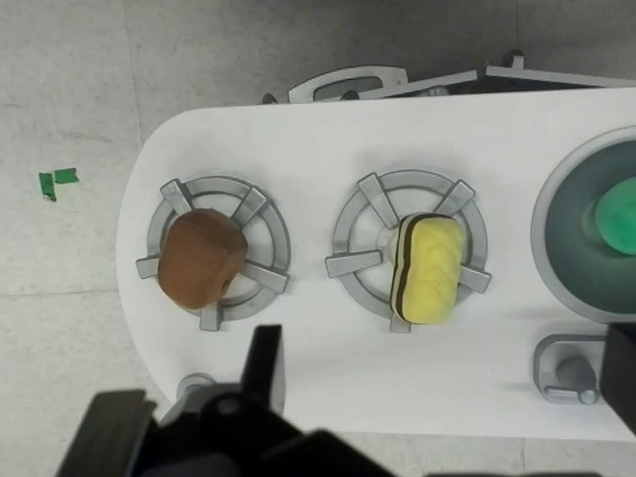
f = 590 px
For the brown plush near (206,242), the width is 63 millimeters.
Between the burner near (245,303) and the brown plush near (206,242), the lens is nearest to the brown plush.
